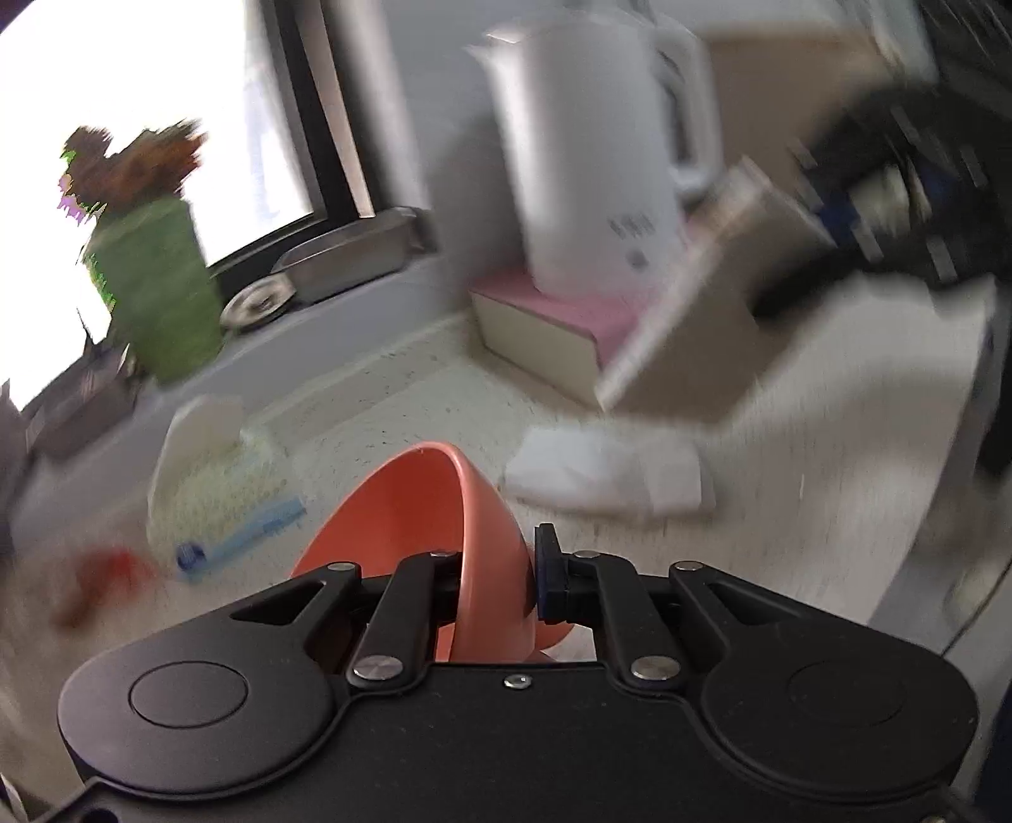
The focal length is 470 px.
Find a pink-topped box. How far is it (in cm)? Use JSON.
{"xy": [550, 316], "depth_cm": 32.9}
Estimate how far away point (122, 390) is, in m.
0.30
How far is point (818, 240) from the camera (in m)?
0.12
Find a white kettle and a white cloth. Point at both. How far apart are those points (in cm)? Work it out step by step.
White kettle: at (588, 158), depth ≈ 28.6 cm
White cloth: at (607, 471), depth ≈ 25.7 cm
Difference in the image plane ≈ 20.5 cm
Depth difference = 28.6 - 25.7 = 2.9 cm
Total distance = √(difference in the image plane² + depth difference²) = √(20.5² + 2.9²) = 20.7 cm
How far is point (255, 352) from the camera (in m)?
0.35
